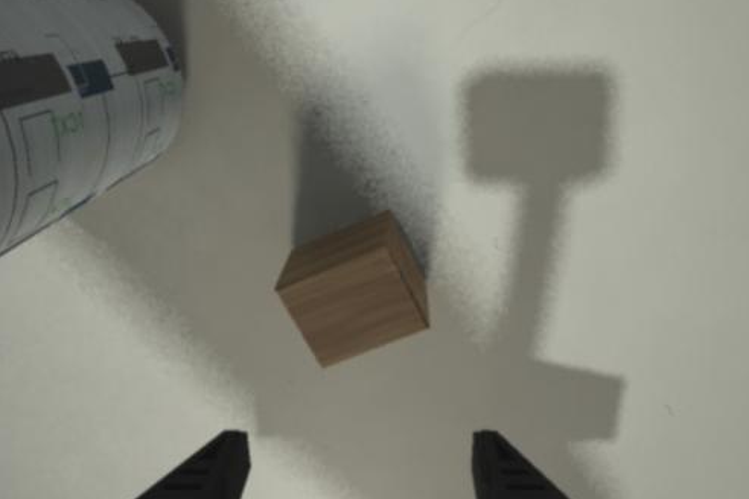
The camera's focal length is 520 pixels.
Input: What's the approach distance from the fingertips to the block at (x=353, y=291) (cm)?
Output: Around 3.3 centimetres.
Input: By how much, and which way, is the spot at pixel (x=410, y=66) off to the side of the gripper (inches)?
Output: 0.6 inches right.
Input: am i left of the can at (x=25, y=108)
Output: No.
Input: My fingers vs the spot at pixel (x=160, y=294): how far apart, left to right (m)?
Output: 0.082 metres left.
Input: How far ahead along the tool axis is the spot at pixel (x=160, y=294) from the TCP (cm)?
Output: Around 6.4 centimetres.
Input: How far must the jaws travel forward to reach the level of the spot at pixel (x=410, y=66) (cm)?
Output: Around 6.2 centimetres.
